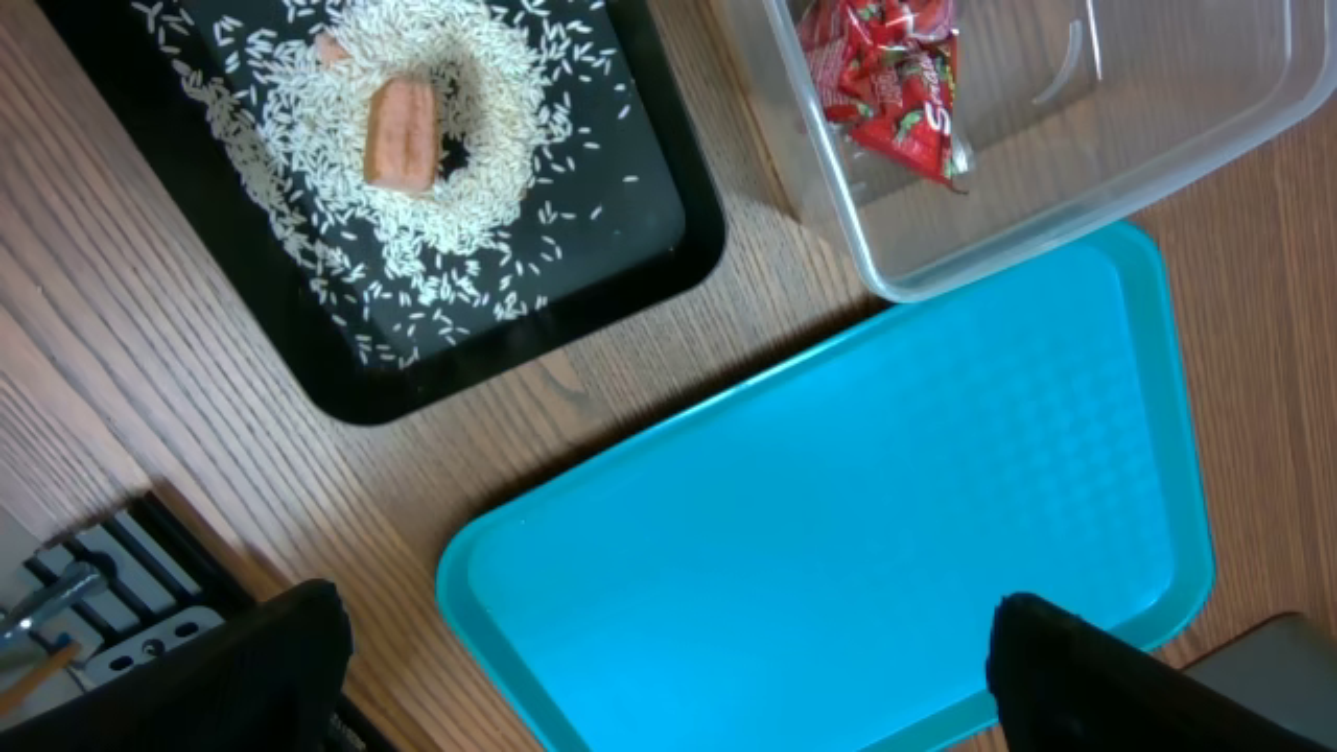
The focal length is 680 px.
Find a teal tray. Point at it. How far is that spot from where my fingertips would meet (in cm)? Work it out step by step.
Where the fingertips would meet: at (664, 618), depth ≈ 9.5 cm
Teal tray: at (725, 596), depth ≈ 39.0 cm
Ahead = object depth − fingertip depth = 39.0 − 9.5 = 29.5 cm
Right of the fingertips ≈ 3.2 cm
Down from the fingertips ≈ 9.2 cm
Straight-line distance = √(ahead² + right² + down²) = √(29.5² + 3.2² + 9.2²) = 31.1 cm
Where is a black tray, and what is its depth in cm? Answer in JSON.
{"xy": [619, 274], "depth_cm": 31.5}
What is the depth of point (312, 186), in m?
0.280
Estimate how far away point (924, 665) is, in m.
0.434
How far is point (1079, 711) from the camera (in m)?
0.077
